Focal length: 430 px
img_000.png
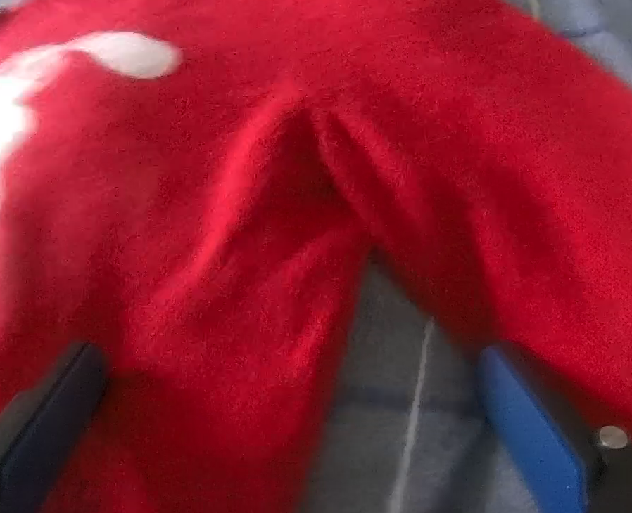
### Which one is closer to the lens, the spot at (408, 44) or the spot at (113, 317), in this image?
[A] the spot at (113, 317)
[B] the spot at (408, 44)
[A]

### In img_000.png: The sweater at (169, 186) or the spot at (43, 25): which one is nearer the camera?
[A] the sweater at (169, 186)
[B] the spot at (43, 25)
[A]

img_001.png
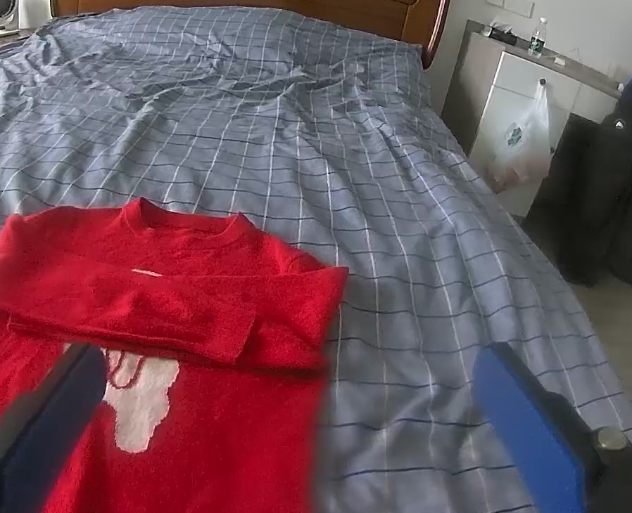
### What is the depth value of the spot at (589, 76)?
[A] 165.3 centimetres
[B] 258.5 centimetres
[A]

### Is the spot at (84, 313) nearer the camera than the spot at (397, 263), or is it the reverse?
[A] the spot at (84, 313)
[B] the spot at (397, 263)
[A]

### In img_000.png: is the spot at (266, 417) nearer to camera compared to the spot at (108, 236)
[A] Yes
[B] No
[A]

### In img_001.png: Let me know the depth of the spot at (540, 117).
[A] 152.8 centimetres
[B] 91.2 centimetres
[A]

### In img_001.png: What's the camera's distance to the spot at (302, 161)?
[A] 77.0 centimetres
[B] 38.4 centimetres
[A]

